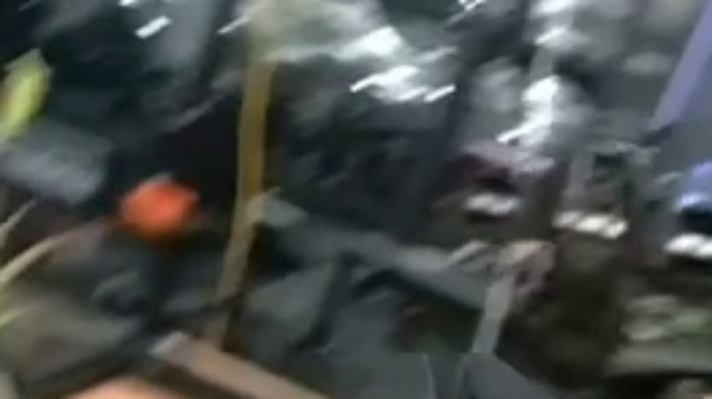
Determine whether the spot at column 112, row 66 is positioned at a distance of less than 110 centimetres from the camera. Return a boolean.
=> False
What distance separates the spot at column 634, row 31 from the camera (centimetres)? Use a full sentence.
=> The z-distance from the camera to the spot at column 634, row 31 is 255.2 centimetres.
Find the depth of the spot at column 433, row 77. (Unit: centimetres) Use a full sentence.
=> The camera sees the spot at column 433, row 77 at a depth of 262.5 centimetres.
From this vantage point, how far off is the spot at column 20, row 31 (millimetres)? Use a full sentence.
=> From where the picture was taken, the spot at column 20, row 31 is about 2808 millimetres away.
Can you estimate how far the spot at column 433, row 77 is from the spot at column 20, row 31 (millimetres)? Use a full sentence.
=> The spot at column 20, row 31 and the spot at column 433, row 77 are 1312 millimetres apart.
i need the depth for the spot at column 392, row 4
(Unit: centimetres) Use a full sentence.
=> Measured from the camera, the spot at column 392, row 4 is 265.1 centimetres away.
